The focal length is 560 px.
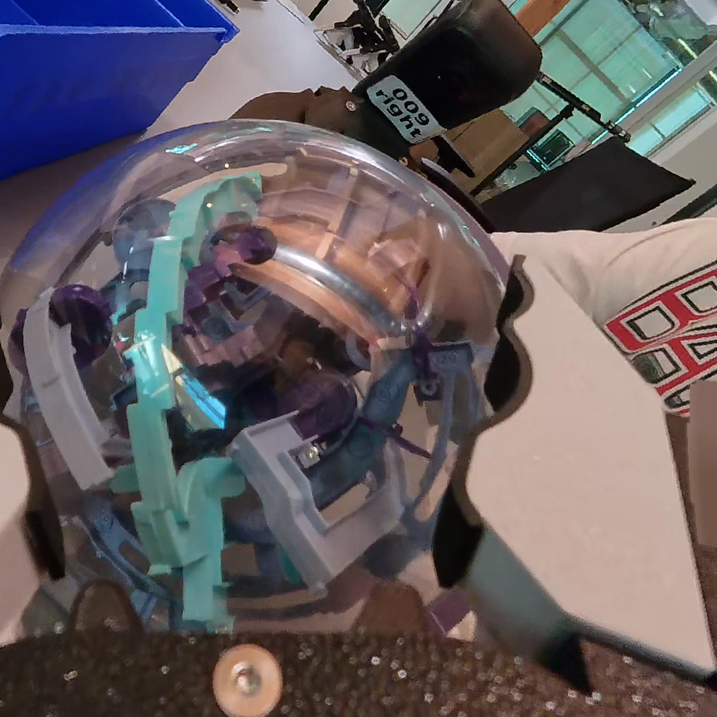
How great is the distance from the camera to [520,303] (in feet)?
0.39

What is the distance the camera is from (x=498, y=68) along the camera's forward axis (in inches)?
8.96

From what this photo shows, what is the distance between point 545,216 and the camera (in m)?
1.45

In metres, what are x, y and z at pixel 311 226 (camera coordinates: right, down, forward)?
(-0.013, -0.034, 0.137)

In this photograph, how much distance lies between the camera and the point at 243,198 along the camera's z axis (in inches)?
5.30

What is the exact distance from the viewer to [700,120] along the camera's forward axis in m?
3.98

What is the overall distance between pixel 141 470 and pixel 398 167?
105 millimetres

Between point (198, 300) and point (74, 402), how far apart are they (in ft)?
0.12

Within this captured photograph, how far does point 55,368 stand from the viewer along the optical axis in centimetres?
11.2

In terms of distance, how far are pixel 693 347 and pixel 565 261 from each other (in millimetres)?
109

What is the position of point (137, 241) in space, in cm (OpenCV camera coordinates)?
(-5.4, -2.9, 12.4)

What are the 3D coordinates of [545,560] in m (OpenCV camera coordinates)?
(0.020, 0.022, 0.072)

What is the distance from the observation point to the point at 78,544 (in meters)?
0.12

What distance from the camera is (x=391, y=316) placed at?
13.8 cm

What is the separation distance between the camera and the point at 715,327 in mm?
434

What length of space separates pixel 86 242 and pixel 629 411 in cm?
11.5
